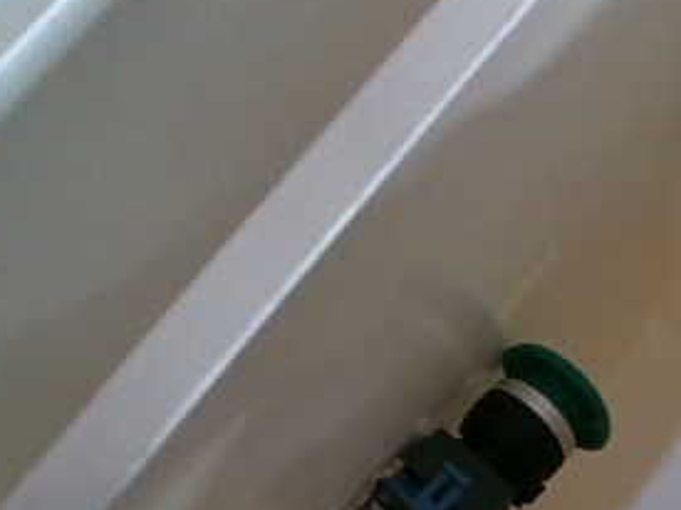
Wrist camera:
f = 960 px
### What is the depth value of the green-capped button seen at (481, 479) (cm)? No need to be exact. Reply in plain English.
Relative to the camera, the green-capped button seen at (481, 479) sits at a depth of 26 centimeters.

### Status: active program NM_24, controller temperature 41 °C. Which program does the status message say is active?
NM_24

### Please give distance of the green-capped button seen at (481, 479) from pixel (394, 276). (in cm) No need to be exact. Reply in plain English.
The segment joining the green-capped button seen at (481, 479) and pixel (394, 276) has a length of 9 centimeters.

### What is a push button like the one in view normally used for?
It is pressed by hand to start, stop or signal something on a machine or circuit.

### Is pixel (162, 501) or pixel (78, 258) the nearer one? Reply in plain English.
Of pixel (162, 501) and pixel (78, 258), the shallower in depth is pixel (162, 501).

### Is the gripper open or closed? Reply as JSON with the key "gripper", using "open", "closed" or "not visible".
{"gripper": "not visible"}

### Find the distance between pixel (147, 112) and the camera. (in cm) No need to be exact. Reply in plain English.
Pixel (147, 112) has a depth from the camera of 20 centimeters.

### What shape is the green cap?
A round, domed disc

